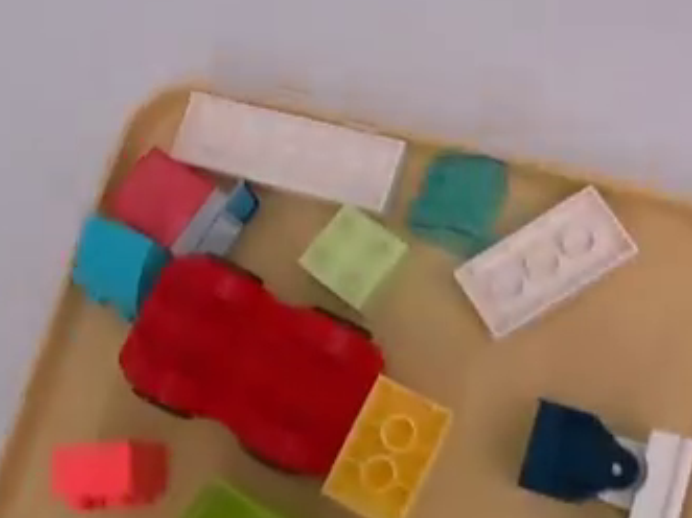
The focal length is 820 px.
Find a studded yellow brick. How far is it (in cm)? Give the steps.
Location: (389, 454)
Endpoints: (358, 514), (418, 394)
Apparent size = √((418 - 358)² + (514 - 394)²) = 134 px
True size ≈ 4.8 cm
Depth = focal length · true size / apparent size = 820 · 4.8 / 134 = 29.4 cm
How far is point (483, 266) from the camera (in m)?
0.32
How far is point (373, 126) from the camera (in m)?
0.34
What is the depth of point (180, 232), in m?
0.33
